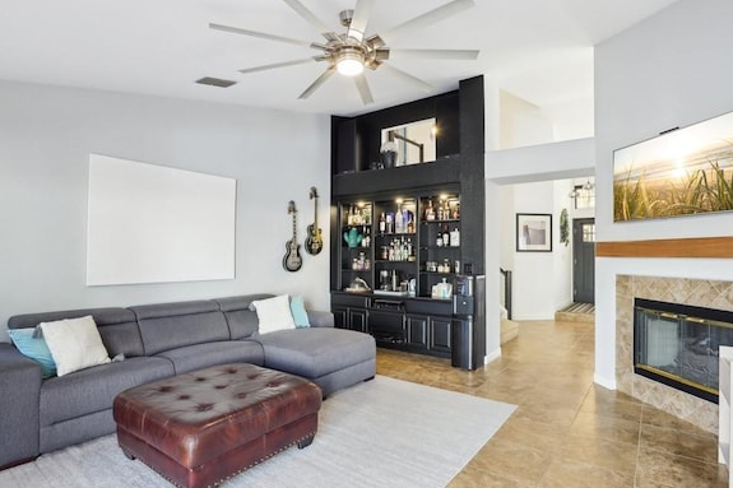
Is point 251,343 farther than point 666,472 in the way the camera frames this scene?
Yes

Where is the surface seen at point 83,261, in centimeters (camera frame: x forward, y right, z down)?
(385, -268, 17)

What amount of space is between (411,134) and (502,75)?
1745 millimetres

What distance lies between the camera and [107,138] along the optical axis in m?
4.05

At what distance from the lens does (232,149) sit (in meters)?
5.05

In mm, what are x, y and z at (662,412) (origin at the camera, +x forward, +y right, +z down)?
(3321, 2515, 1429)

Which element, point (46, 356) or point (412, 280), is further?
point (412, 280)

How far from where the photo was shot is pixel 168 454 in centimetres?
221

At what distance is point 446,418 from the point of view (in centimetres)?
324

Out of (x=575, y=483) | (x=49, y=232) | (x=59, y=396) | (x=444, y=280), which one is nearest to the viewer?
(x=575, y=483)

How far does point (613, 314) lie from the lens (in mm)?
3918

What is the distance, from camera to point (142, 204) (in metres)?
4.25

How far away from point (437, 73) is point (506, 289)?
454 cm

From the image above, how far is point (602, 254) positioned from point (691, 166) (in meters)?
1.16

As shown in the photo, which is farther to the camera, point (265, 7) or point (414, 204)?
point (414, 204)

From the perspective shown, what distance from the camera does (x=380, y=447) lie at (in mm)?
2782

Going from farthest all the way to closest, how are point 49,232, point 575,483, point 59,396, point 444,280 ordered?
1. point 444,280
2. point 49,232
3. point 59,396
4. point 575,483

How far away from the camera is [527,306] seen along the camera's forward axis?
7.66 meters

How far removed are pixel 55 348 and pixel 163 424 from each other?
143 cm

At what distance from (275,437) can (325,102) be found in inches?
163

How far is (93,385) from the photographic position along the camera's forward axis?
2.92 metres

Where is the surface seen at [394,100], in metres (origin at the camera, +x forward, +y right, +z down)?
(5.43, 0.39, -1.95)

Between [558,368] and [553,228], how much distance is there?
162 inches
